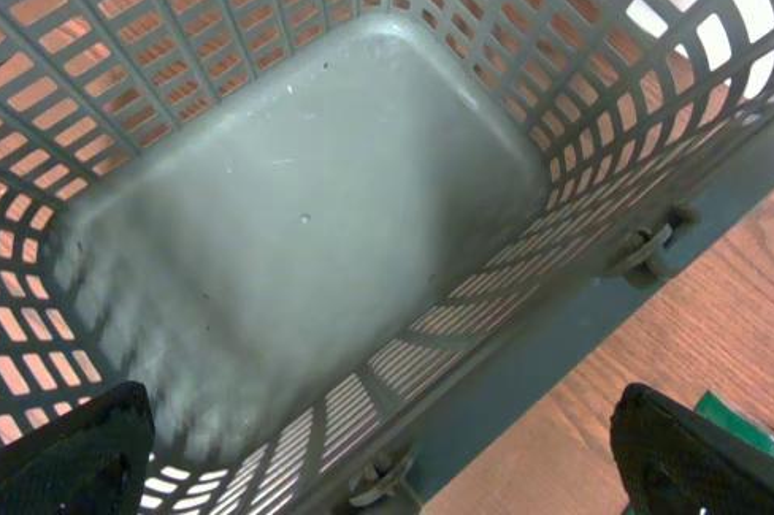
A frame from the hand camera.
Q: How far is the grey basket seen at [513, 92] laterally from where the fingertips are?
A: 103 millimetres right
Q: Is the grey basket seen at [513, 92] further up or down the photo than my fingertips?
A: up
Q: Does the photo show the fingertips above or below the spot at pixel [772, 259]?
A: below
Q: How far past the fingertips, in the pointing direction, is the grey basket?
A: 328 millimetres
